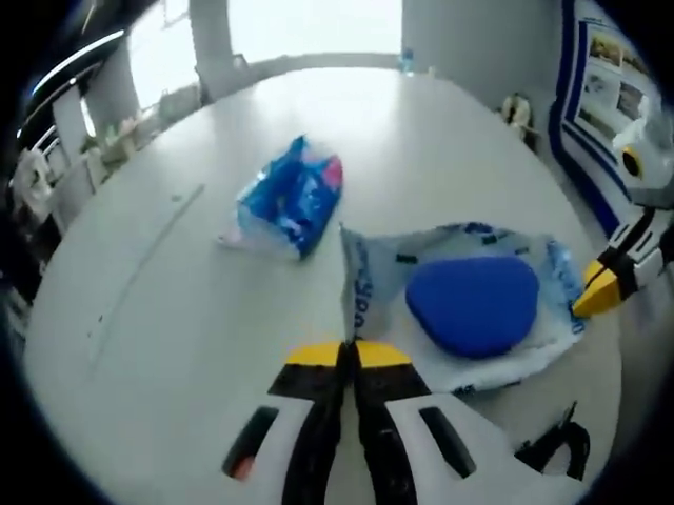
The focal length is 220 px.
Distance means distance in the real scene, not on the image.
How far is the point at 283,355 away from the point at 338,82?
949mm

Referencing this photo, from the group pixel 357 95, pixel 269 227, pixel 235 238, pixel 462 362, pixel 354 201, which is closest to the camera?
pixel 462 362

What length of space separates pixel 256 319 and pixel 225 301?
31mm

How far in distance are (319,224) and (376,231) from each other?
4.8cm

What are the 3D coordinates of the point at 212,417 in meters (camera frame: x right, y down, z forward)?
(-0.086, 0.109, 0.092)

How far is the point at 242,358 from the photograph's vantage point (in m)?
0.121

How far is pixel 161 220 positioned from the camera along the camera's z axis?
0.214 m

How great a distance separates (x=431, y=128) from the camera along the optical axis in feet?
1.168

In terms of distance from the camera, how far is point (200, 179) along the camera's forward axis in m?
0.267

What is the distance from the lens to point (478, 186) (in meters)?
0.236

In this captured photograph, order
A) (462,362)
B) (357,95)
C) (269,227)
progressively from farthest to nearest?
(357,95), (269,227), (462,362)

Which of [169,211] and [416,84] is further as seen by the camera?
[416,84]

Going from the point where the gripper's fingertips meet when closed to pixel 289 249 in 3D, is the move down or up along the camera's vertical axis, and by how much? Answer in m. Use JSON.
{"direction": "up", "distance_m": 0.048}

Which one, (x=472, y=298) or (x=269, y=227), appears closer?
(x=472, y=298)

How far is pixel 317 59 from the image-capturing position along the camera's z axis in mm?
1528

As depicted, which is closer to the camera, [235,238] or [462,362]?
[462,362]

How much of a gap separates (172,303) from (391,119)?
450 millimetres

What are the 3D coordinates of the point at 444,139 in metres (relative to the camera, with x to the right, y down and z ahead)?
(0.170, -0.185, 0.327)

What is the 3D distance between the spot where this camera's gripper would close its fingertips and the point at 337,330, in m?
0.012

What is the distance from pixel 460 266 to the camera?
0.147 meters

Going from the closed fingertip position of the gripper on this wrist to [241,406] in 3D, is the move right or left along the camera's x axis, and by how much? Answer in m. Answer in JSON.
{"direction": "left", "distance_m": 0.061}

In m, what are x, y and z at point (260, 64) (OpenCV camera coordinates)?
(-0.877, -1.871, 1.598)

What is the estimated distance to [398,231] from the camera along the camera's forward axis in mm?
188

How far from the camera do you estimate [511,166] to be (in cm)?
28.2

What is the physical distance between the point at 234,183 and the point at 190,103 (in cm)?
229.3

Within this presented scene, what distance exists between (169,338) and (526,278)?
28.2 centimetres

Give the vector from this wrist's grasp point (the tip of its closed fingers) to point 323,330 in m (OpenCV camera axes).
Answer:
(-0.012, 0.003, 0.011)
